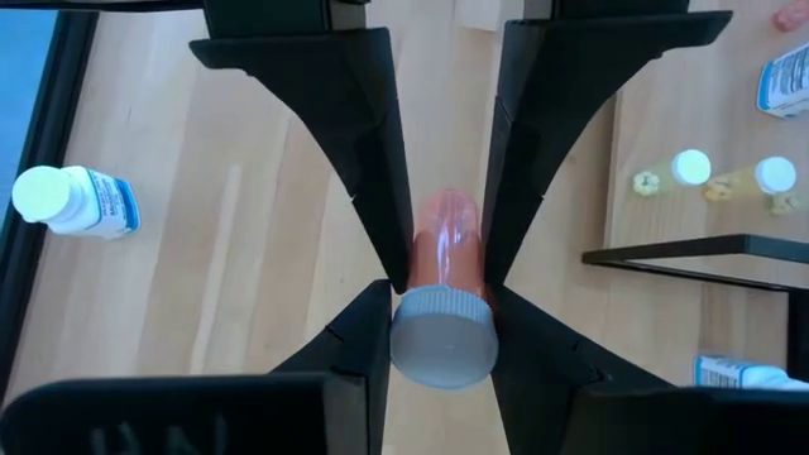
Q1. If some code reports x(the bottle seen at (71, 197)) < x(the white cap seen at (443, 330)) for this photo, which way across the image, right or left, does its x-axis run?
A1. right

Q2. In pixel coordinates, is x of the bottle seen at (71, 197) minus x of the white cap seen at (443, 330) positive or negative?
A2. negative

Q3. If this picture were rotated 90 degrees counterclockwise, which of the white cap seen at (443, 330) or the bottle seen at (71, 197) would be further left?
A3. the bottle

